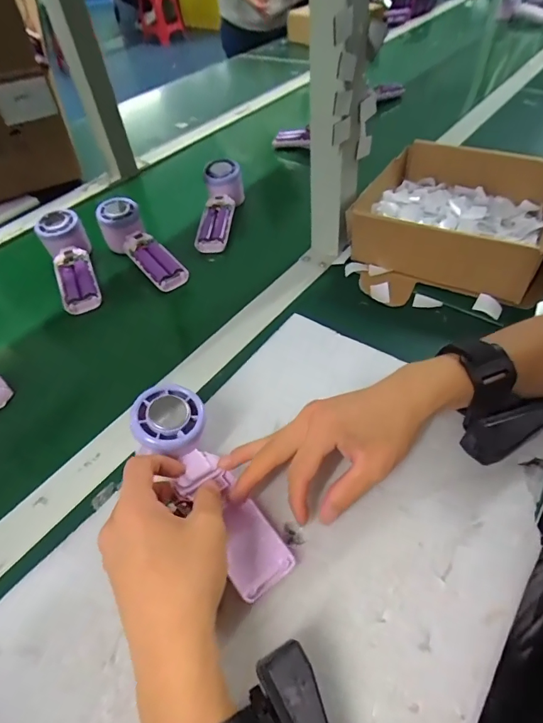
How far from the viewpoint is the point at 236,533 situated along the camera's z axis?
318 millimetres

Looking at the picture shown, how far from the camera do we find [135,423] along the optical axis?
32.0 cm

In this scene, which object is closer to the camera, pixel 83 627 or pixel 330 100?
pixel 83 627

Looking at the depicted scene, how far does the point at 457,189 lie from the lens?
57.5cm

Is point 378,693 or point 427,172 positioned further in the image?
point 427,172

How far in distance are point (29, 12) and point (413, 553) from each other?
89.0 cm

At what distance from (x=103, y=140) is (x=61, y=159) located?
0.075 m

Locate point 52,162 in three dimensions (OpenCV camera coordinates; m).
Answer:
(-0.357, -0.325, 0.697)

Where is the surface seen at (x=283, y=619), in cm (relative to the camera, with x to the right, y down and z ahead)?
(0.8, 17.1, 28.3)

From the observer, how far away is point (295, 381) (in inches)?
16.19

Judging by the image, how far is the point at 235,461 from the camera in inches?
12.89

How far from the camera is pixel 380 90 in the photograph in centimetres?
85.6

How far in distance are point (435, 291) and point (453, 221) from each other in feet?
0.355

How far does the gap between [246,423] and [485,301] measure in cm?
29.0

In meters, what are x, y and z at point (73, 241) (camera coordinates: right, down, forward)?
(-0.265, -0.160, 0.571)

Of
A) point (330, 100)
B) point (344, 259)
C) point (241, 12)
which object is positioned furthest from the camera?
point (241, 12)

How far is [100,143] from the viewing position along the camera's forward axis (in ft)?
2.350

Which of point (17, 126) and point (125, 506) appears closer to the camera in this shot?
point (125, 506)

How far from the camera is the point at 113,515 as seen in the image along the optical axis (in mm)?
267

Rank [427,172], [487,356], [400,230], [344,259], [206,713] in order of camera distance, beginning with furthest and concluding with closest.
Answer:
[427,172] → [344,259] → [400,230] → [487,356] → [206,713]

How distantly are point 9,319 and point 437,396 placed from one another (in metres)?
0.813

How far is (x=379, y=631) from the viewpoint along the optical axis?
0.271 metres

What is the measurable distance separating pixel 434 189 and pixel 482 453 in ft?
1.304
